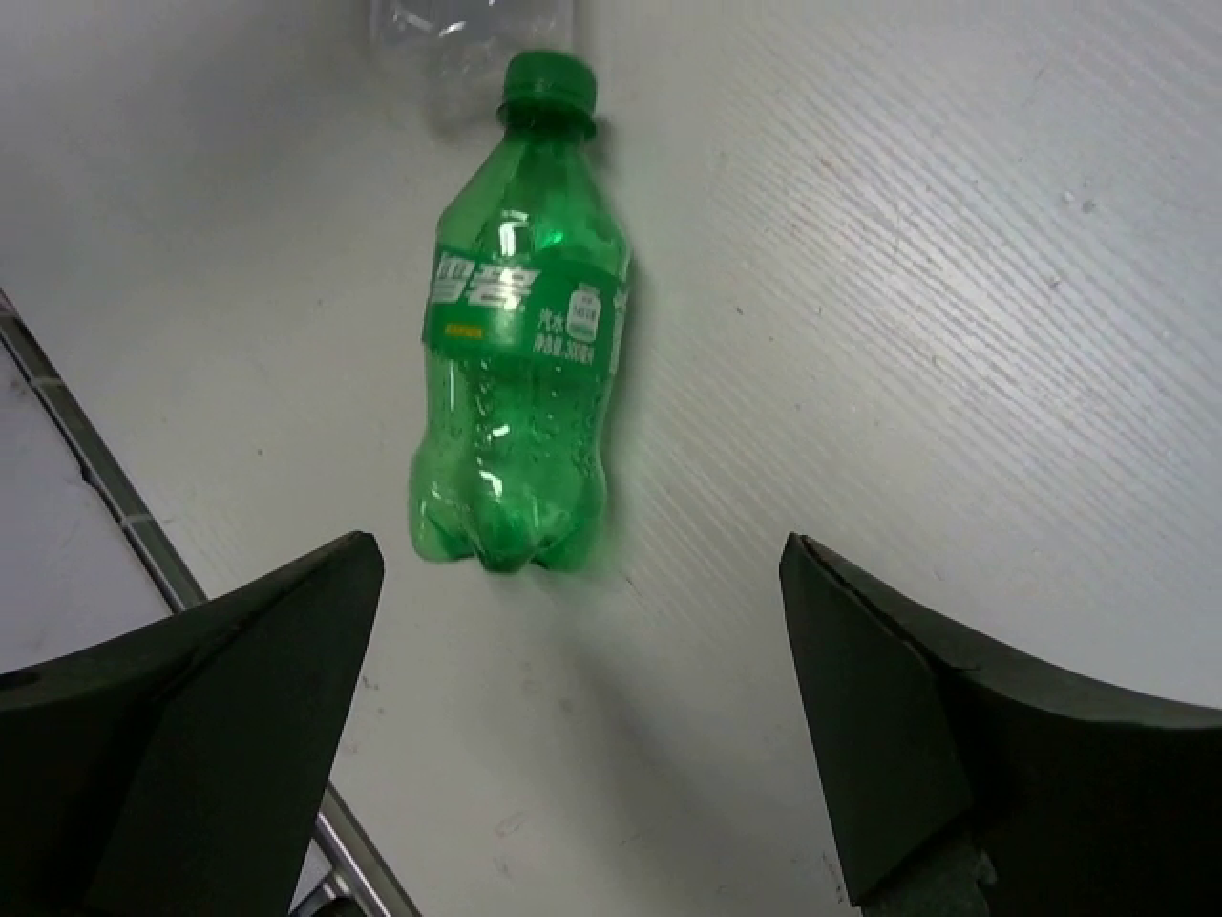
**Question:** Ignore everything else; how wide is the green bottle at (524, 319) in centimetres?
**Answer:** 5.8 centimeters

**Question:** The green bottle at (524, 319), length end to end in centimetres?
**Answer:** 15.8 centimeters

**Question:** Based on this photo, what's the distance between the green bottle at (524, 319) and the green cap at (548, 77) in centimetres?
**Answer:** 7.8 centimeters

